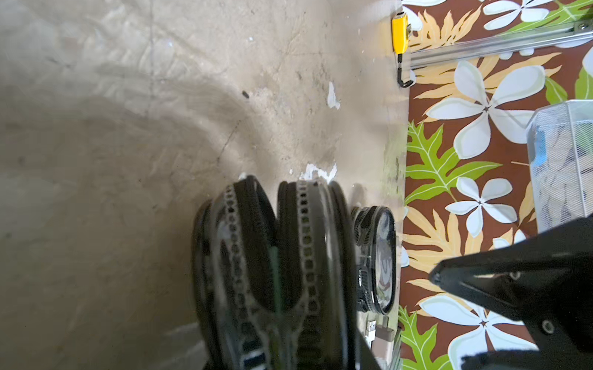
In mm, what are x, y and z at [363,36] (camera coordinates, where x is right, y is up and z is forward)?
(78, 164, 289)

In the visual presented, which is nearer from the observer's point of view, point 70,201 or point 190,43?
point 70,201

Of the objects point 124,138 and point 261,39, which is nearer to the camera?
point 124,138

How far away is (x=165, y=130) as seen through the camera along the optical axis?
85 millimetres

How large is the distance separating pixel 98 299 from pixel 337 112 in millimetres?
204

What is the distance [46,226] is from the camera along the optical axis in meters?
0.060

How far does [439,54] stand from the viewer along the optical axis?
0.711 meters

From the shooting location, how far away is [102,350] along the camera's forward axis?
0.073 meters

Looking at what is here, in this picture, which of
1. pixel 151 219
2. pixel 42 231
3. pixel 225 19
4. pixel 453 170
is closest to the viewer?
pixel 42 231

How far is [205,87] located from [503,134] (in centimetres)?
79.2

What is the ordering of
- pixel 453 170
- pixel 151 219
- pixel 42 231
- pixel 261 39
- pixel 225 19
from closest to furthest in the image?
pixel 42 231 < pixel 151 219 < pixel 225 19 < pixel 261 39 < pixel 453 170

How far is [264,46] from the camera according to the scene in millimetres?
130

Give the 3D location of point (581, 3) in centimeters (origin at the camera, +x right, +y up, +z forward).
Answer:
(59.9, 35.9, 52.9)

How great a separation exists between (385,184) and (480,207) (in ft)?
1.283

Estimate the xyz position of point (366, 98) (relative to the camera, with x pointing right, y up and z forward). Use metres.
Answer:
(0.086, 0.101, 0.308)

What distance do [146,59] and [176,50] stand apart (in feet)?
0.041

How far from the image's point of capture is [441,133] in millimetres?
719

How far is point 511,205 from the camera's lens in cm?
63.0

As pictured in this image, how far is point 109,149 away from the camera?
0.232 feet

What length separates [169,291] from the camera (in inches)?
3.57

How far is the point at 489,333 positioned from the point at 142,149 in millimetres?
829

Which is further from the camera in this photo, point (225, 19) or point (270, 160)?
point (270, 160)

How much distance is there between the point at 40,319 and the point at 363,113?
0.303 metres
